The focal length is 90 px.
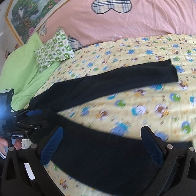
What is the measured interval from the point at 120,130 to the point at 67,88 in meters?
0.278

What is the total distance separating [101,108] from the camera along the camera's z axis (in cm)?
22.7

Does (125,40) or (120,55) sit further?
(125,40)

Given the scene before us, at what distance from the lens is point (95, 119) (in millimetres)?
211

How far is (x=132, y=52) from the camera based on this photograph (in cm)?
31.3

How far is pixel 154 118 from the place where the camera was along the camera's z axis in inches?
5.86

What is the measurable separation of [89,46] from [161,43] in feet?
1.357

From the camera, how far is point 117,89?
237mm

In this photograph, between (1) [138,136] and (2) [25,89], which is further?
(2) [25,89]

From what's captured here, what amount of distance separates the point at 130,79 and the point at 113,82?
0.049m

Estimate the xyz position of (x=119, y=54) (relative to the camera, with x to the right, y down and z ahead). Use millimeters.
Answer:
(87, -183, 347)

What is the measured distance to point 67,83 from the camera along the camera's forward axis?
1.229 ft

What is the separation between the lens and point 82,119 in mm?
233

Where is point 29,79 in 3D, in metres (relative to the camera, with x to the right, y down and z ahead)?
(-0.591, -0.160, 0.630)

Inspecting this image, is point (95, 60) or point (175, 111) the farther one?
point (95, 60)

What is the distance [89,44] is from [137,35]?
290mm

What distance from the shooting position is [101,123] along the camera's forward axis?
0.195 metres
